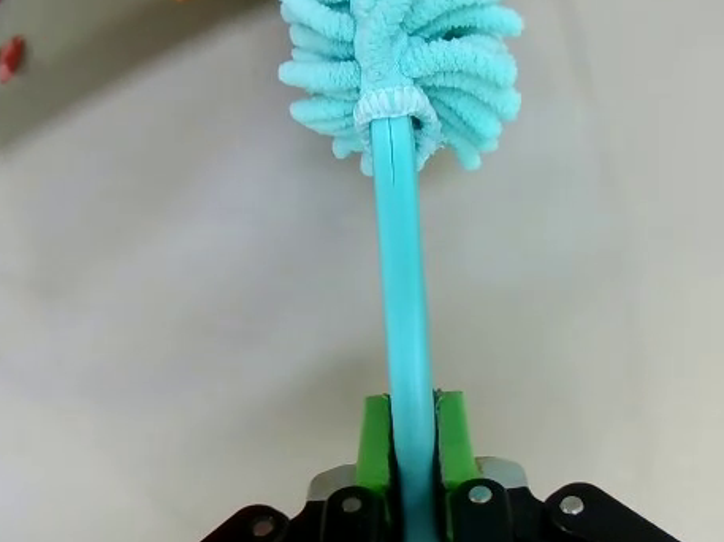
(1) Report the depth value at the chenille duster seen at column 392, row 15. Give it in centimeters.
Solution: 11.2 cm
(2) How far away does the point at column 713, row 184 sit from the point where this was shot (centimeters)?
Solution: 25.1 cm
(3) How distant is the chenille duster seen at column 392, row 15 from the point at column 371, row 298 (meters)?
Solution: 0.162 m
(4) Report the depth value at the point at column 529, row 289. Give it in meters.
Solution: 0.257 m
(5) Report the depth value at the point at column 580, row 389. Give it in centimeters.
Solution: 25.8 cm
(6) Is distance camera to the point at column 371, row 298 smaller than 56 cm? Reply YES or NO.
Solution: YES
